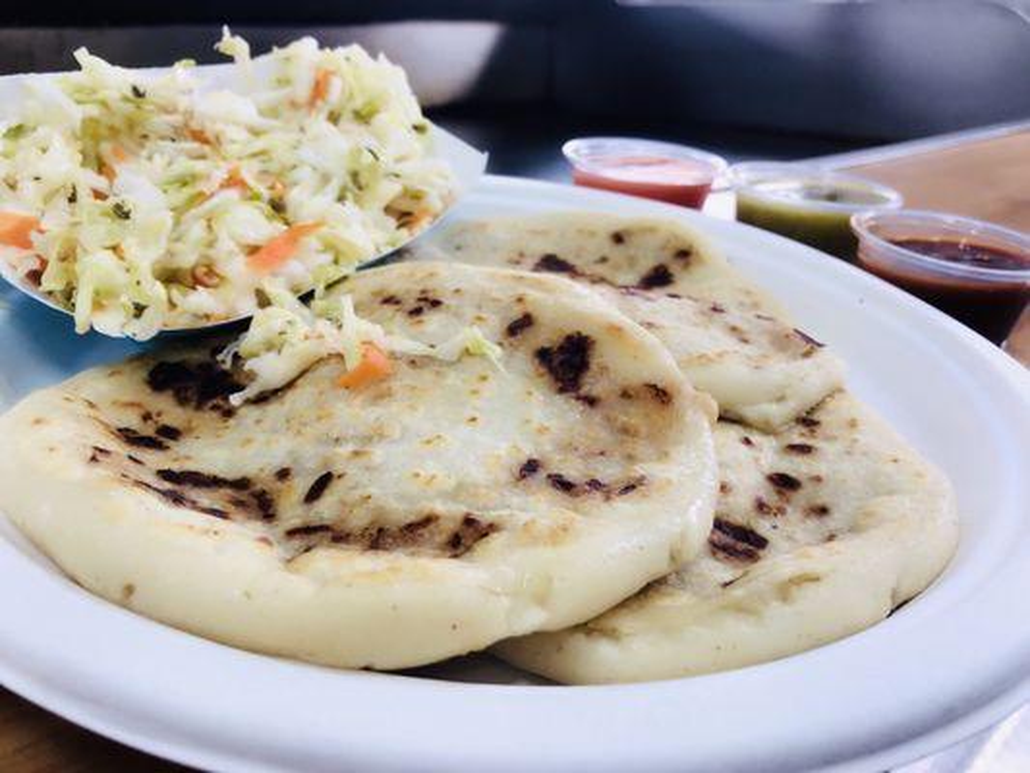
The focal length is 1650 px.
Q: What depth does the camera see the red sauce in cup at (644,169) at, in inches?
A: 24 in
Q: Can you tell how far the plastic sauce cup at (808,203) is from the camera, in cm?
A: 58 cm
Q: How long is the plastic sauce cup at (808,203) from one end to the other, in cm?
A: 6 cm
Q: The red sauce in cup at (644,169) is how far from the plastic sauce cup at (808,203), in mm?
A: 67 mm
